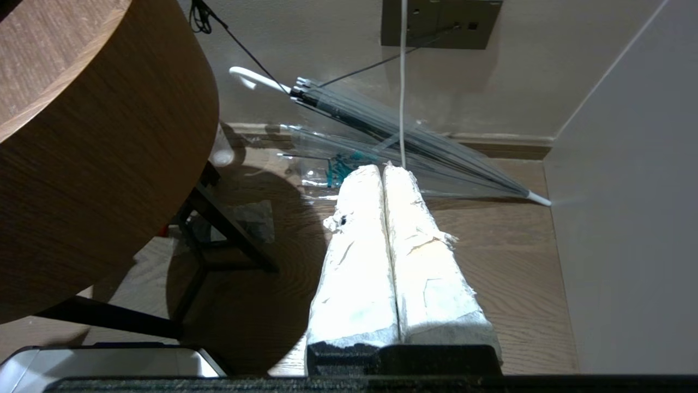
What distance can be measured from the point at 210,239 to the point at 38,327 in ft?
1.246

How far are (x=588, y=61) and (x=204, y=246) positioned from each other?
2.671 ft

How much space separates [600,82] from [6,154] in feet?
2.589

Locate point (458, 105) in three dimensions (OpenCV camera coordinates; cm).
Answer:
(21.6, -18.9, 71.6)

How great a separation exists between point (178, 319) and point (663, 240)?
802 millimetres

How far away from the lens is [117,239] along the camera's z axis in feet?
0.960

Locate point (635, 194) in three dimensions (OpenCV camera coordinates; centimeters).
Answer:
(43.0, -0.5, 53.0)

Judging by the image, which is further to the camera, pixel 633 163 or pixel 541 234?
pixel 541 234

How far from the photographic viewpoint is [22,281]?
0.257 m

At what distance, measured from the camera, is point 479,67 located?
2.047ft

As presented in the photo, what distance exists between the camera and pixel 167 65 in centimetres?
28.1

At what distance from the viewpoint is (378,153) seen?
69.8cm

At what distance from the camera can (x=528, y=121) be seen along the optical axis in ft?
2.443

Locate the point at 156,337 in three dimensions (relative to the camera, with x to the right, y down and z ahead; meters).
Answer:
(-0.366, 0.260, 0.652)

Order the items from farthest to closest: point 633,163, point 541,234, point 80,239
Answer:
point 541,234 → point 633,163 → point 80,239

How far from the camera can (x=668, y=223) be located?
46.5cm

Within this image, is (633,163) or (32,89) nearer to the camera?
(32,89)

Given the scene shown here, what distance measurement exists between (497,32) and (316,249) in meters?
0.523

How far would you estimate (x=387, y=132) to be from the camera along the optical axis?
0.667 metres

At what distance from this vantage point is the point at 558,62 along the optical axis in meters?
0.598

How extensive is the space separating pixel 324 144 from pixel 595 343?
60.8cm

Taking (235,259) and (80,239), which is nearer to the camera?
(80,239)

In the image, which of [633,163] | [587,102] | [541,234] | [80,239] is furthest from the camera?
[541,234]
